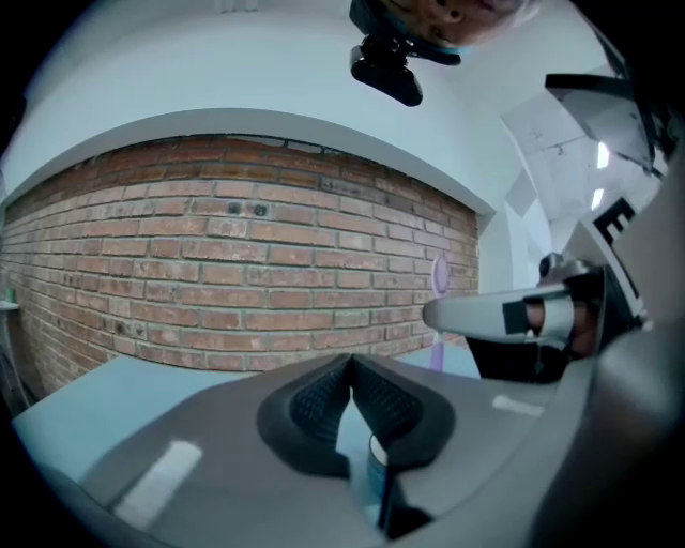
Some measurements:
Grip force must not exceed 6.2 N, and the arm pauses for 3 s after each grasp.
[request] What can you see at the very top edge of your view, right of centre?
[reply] It is part of a person's face, seen upside down.
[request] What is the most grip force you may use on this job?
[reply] I may use at most 6.2 N of grip force.
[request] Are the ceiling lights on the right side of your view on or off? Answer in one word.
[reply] On
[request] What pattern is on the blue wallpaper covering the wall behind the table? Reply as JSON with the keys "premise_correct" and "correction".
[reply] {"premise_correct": false, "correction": "The wall behind the table is reddish brick, not blue wallpaper."}
[request] farther from camera: the point @ [439, 280] than the spot at pixel [234, 234]?
[reply] No
